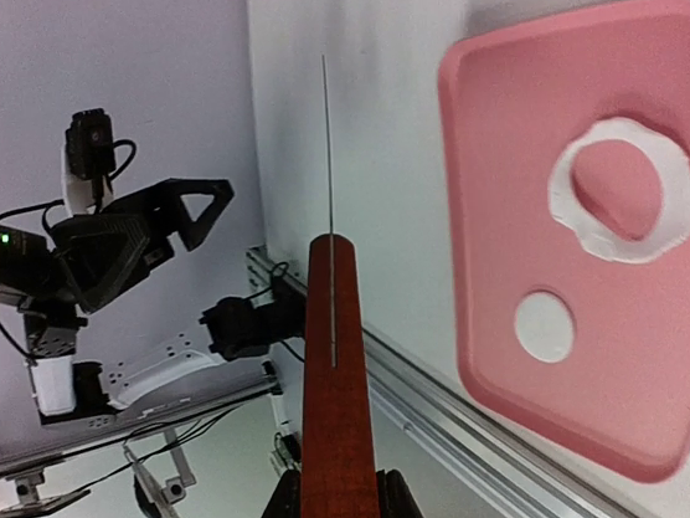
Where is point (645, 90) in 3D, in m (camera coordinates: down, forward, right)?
(-0.096, 0.187, 0.168)

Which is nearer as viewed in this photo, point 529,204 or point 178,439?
point 529,204

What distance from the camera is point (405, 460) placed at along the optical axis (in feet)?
1.66

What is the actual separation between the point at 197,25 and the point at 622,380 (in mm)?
756

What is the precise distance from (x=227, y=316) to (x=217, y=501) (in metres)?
1.10

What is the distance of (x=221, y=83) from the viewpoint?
681mm

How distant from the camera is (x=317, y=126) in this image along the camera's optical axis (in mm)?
525

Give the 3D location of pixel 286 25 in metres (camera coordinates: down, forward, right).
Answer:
(-0.325, 0.534, -0.082)

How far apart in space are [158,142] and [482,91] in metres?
0.56

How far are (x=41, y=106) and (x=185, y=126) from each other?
0.828 feet

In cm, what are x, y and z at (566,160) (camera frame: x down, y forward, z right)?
(-6.4, 24.5, 14.1)

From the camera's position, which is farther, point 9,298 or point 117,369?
point 117,369

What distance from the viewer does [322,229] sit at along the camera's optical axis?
582 mm

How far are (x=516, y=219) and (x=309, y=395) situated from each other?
254 millimetres

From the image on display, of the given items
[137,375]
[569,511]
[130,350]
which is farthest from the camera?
[130,350]

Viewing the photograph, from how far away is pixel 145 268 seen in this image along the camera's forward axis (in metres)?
0.32

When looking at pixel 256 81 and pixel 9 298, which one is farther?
pixel 256 81

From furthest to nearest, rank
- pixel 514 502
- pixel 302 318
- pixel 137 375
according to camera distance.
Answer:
1. pixel 302 318
2. pixel 137 375
3. pixel 514 502

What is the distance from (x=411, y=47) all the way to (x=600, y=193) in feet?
0.69

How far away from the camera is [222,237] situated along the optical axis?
0.78m

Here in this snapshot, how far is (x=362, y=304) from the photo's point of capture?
53.1 cm

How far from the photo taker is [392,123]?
1.302 feet

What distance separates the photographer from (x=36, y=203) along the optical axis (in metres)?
0.57
